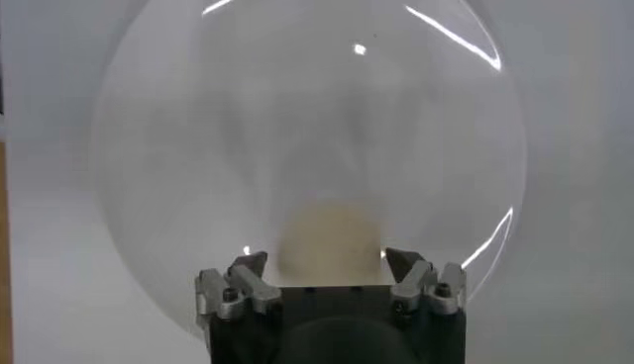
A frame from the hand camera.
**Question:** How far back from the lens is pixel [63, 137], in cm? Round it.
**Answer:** 25 cm

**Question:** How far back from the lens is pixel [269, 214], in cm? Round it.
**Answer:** 26 cm

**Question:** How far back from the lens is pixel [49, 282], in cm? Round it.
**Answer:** 25 cm

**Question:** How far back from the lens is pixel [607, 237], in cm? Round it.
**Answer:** 28 cm

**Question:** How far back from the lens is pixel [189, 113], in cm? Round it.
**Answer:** 25 cm

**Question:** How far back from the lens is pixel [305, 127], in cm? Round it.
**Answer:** 26 cm

